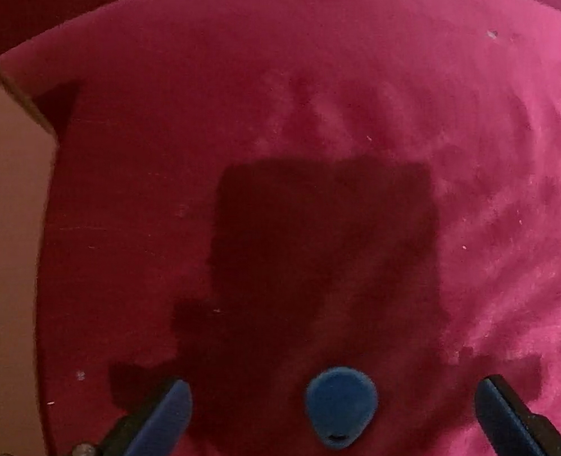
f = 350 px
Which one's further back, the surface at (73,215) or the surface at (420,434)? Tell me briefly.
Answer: Looks like the surface at (73,215).
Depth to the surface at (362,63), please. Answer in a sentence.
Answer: I'd estimate 16.3 cm.
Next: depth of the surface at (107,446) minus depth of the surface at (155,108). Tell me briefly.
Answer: Approximately -10.2 cm.
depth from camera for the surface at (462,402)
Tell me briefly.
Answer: 11.0 cm, roughly.
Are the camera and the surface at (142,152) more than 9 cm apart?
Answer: Yes.
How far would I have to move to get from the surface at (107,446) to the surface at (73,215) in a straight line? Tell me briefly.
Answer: Best guess: 12.2 cm.
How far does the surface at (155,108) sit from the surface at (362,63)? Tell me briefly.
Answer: About 10.9 cm, straight-line.
